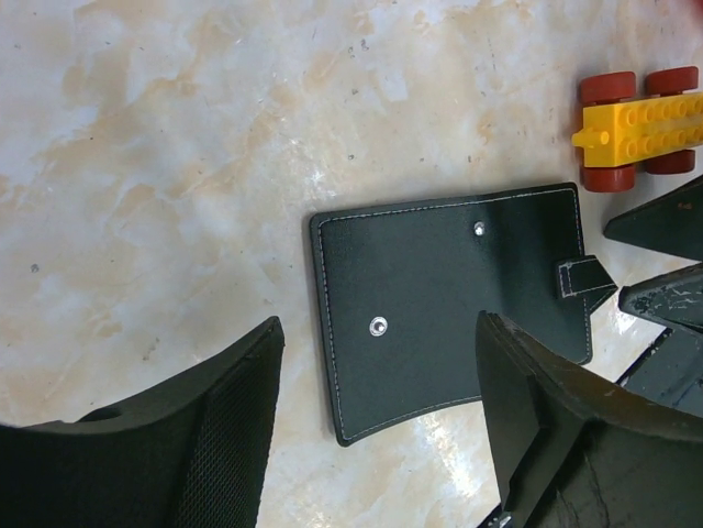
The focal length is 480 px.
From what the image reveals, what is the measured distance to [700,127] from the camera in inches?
10.43

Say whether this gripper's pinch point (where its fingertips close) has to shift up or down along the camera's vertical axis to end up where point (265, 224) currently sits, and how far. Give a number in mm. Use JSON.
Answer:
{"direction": "up", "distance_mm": 34}

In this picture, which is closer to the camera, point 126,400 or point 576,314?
point 126,400

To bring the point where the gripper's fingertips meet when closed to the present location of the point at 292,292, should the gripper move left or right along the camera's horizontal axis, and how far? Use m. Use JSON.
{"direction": "left", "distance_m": 0.035}

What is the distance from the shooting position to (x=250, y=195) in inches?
7.18

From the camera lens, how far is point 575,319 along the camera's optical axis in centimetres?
25.9

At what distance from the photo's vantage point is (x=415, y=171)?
21.4cm

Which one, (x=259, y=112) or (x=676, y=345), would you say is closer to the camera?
(x=259, y=112)

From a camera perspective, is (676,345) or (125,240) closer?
(125,240)

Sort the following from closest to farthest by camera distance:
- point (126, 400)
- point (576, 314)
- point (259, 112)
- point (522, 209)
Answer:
point (126, 400) → point (259, 112) → point (522, 209) → point (576, 314)

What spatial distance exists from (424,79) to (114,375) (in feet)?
0.561

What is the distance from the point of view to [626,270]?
30.5 centimetres

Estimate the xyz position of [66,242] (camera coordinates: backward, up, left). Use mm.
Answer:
(-158, 7, 91)

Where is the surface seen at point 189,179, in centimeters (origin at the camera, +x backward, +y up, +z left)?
(-17.2, 3.0, 5.7)

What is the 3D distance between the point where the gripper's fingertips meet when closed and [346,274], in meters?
0.055

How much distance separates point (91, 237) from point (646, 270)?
0.329 metres

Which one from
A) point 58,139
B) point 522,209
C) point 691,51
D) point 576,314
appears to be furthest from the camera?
point 691,51

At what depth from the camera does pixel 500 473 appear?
119mm

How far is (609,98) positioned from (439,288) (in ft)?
0.449

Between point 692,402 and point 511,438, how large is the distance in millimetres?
364

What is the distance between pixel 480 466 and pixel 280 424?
133mm

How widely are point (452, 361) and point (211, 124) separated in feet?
0.488

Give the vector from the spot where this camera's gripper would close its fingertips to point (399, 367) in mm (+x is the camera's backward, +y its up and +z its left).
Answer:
(-68, -28, -11)

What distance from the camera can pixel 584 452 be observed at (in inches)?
2.71

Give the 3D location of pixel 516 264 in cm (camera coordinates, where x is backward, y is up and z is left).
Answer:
(-23.7, 0.0, -8.5)

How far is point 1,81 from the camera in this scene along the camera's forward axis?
144 mm

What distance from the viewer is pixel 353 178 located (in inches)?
7.91
